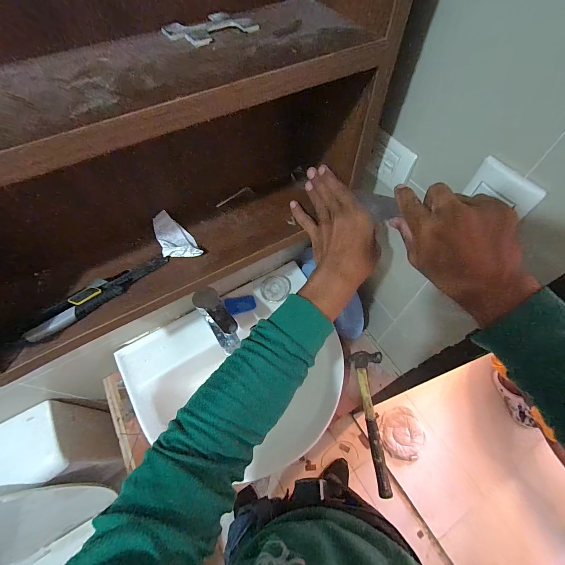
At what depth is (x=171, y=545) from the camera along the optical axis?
0.626ft

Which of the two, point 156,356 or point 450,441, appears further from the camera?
point 450,441

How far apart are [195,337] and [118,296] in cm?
31.0

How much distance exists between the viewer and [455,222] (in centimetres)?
25.7

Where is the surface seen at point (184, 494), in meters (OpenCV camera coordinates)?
(-0.075, 0.162, 0.213)

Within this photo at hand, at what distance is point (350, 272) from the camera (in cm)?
33.0

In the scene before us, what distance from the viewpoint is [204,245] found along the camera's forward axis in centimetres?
39.5

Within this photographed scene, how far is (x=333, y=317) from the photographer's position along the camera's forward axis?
31.7 centimetres

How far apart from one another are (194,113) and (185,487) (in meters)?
0.285

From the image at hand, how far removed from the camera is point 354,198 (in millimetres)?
357

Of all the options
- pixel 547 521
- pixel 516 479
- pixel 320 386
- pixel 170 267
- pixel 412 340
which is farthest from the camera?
pixel 516 479

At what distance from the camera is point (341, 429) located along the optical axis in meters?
1.218

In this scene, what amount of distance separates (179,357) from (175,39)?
55.6 centimetres

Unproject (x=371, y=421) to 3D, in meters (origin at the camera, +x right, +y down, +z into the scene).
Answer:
(0.199, 0.311, 0.618)

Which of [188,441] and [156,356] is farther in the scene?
[156,356]

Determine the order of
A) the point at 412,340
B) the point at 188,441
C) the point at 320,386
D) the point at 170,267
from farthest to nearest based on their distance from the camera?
the point at 412,340, the point at 320,386, the point at 170,267, the point at 188,441

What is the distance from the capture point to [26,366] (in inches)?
12.56

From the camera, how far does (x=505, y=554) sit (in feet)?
2.969

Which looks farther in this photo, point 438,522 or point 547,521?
point 438,522

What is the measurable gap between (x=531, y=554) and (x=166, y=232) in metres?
1.420

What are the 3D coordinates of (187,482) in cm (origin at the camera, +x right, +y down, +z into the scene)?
(-7.4, 15.7, 22.0)

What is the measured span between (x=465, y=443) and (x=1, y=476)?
1.468m

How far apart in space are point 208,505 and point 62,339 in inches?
10.01
